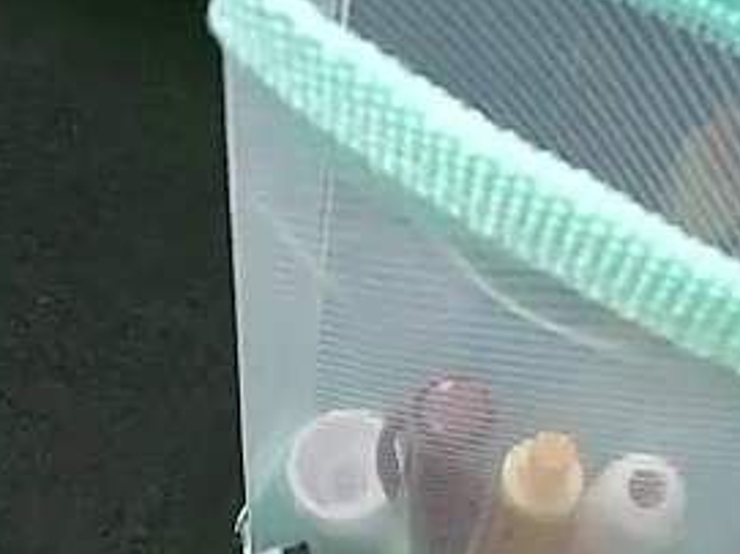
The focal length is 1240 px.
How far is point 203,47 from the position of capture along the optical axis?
0.402 meters

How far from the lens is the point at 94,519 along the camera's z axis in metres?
0.286

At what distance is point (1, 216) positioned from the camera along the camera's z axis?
342 millimetres

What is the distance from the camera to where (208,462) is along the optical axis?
302 millimetres

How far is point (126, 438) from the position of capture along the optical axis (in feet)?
0.993

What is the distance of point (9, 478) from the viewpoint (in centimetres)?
28.9

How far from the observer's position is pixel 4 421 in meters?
0.299

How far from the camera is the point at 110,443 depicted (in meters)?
0.300

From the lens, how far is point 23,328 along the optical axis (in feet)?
1.044
